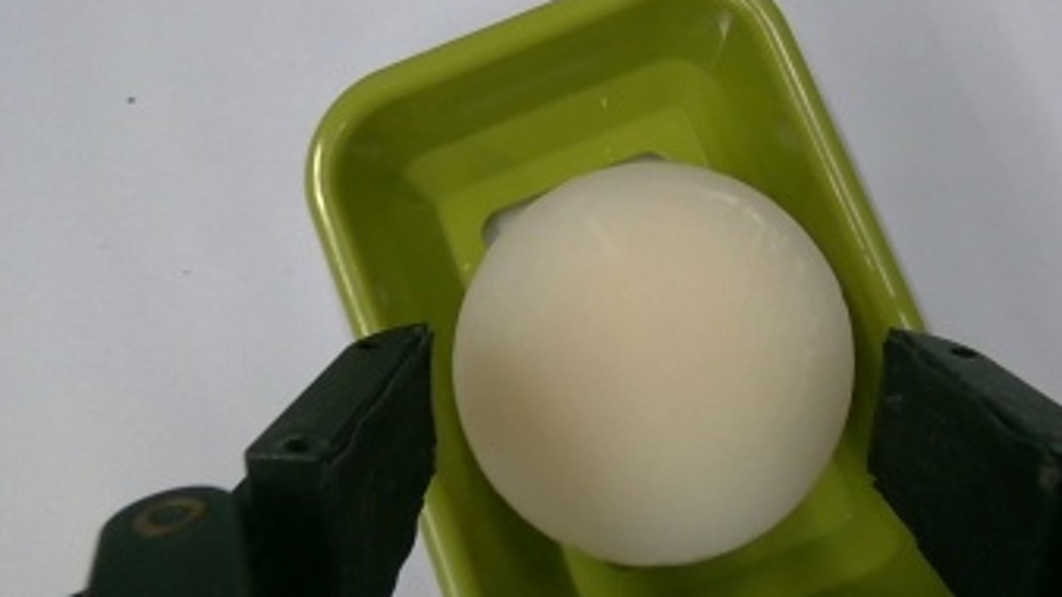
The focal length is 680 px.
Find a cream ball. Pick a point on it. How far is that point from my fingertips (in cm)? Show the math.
Where the fingertips would meet: pixel (640, 369), depth ≈ 11.2 cm
Cream ball: pixel (655, 366), depth ≈ 10.4 cm
Ahead = object depth - fingertip depth = 10.4 - 11.2 = -0.8 cm
Right of the fingertips ≈ 0.2 cm
Down from the fingertips ≈ -0.1 cm
Straight-line distance = sqrt(ahead^2 + right^2 + down^2) = sqrt((-0.8)^2 + 0.2^2 + (-0.1)^2) = 0.8 cm
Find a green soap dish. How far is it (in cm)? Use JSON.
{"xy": [648, 67], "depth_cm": 13.9}
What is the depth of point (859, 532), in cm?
13.2
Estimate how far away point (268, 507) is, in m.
0.065
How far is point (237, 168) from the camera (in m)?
0.161
